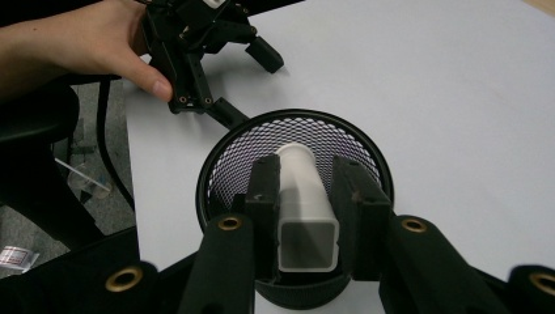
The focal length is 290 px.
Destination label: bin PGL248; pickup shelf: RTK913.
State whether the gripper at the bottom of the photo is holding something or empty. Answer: Holding a white object
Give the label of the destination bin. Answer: PGL248
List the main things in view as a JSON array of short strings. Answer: ["black mesh container", "white object", "black gripper jaws", "second black robot gripper", "human hand and forearm", "white tabletop", "black cable"]
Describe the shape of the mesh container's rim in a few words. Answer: Round, like a ring
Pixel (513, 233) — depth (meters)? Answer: 0.202 metres
